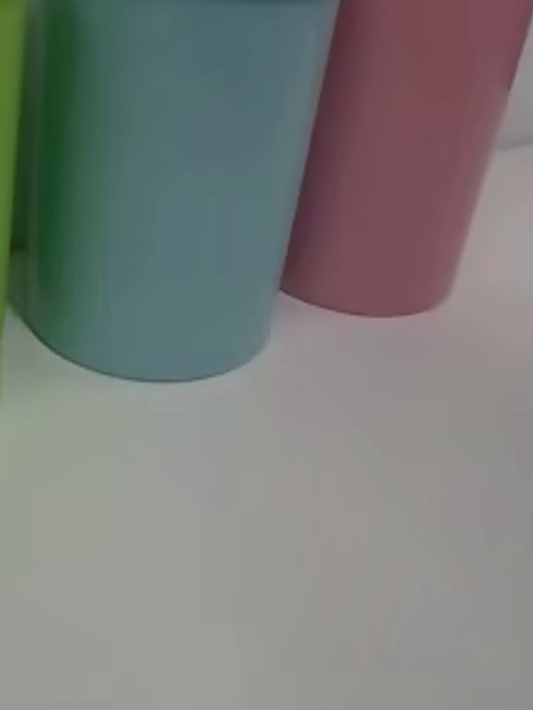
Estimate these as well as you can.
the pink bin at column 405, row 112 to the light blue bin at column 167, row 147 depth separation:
0.096 metres
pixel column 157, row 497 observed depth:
0.471 metres
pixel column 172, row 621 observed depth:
0.413 metres
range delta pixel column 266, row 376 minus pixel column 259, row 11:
0.142 metres
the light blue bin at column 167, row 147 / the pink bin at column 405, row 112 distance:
0.166 metres
